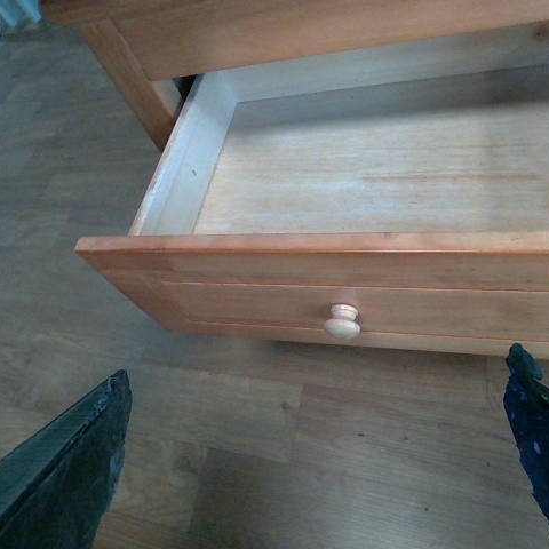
Is my end effector aligned on the drawer seen at (363,243) inside 3 cm?
no
tcp to the drawer seen at (363,243) along the approach axis, how far
Reply in plain English.
The forward offset of the drawer seen at (363,243) from the gripper's fingertips along the tool axis is 15.7 cm.
